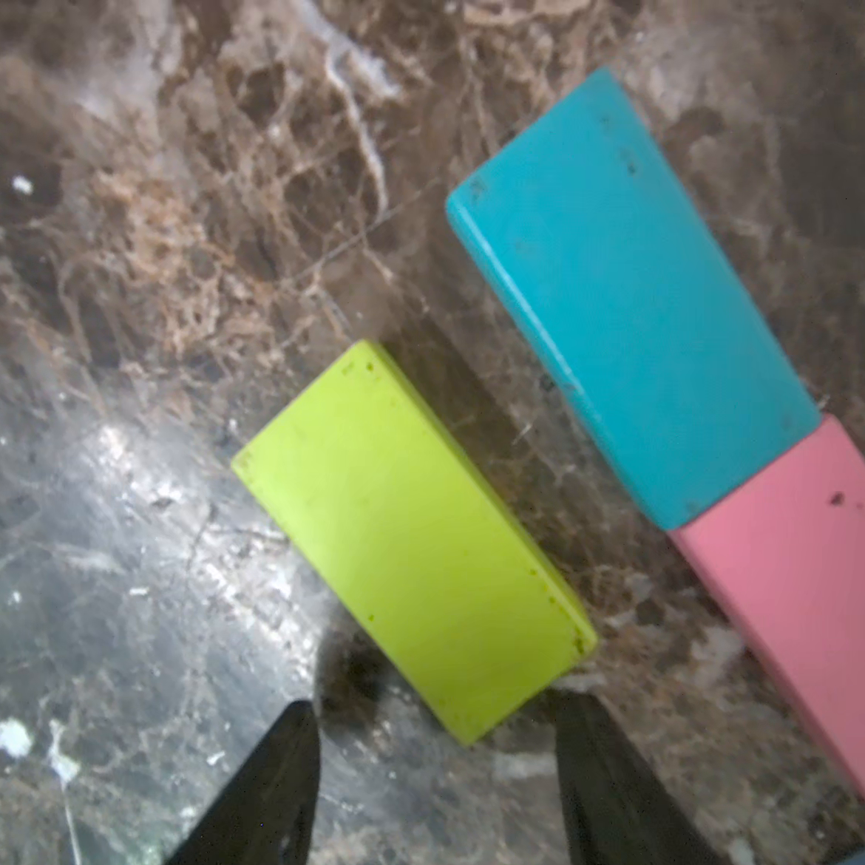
Query: How far to go forward till I'm level with the teal block at (624, 292)?
Result: ~1.4 cm
Query: how far to the lime-green block at (409, 538) from the fingertips
Result: ~3.8 cm
Query: Looking at the image, how far left or right of the fingertips is the pink block at (847, 653)?
Result: right: 6.7 cm
